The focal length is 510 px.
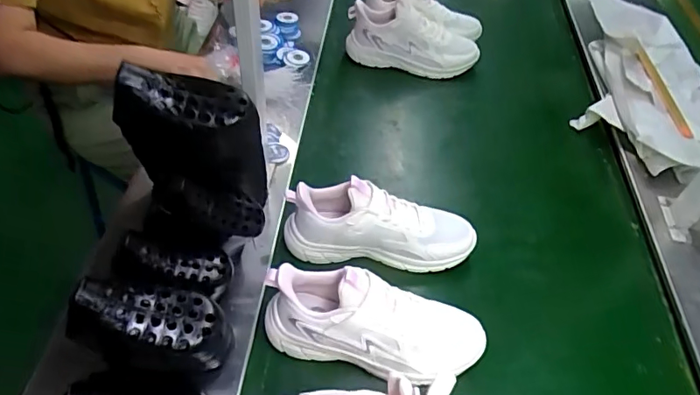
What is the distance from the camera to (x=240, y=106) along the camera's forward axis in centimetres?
55.6

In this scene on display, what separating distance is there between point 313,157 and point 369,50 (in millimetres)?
263

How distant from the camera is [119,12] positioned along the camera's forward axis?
3.029ft

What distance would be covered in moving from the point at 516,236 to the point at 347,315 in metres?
0.354

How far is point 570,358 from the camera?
659 mm

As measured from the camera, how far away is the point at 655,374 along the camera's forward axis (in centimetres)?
63.8

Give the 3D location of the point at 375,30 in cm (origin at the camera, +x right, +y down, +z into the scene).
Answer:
(5.0, -32.0, 97.0)

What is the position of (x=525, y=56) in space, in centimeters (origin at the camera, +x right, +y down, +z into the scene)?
(36.1, -28.9, 104.1)

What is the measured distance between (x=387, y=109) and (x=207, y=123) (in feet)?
1.506

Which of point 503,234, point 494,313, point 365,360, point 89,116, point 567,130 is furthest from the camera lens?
point 89,116

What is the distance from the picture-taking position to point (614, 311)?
0.703m

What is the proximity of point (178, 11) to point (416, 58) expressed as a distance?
29.47 inches

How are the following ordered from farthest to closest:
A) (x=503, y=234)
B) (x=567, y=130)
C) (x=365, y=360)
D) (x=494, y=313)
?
(x=567, y=130)
(x=503, y=234)
(x=494, y=313)
(x=365, y=360)

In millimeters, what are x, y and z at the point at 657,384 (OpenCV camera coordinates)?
(383, 232, 631)

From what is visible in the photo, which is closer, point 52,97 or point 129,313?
point 129,313

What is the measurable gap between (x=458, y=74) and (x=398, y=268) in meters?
0.455

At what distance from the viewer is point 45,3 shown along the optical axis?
0.923 meters

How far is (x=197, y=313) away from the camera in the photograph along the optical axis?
48.9 centimetres

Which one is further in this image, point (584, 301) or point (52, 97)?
point (52, 97)

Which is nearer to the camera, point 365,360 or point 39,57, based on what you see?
point 365,360

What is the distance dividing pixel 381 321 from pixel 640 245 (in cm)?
46.4

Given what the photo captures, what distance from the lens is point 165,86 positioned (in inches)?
21.70

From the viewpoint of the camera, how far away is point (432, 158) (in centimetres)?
88.4
